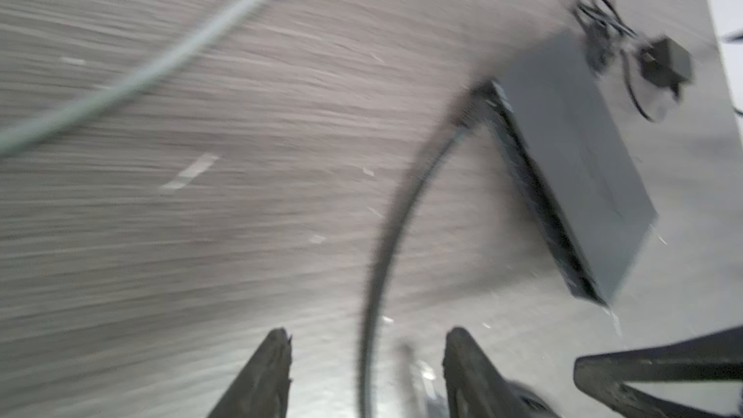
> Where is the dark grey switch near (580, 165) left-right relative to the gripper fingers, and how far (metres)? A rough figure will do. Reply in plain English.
The off-center distance of the dark grey switch near (580, 165) from the gripper centerline is 0.15 metres right.
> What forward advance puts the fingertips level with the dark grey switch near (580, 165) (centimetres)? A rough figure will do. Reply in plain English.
The approach depth from the fingertips to the dark grey switch near (580, 165) is about 14 centimetres.
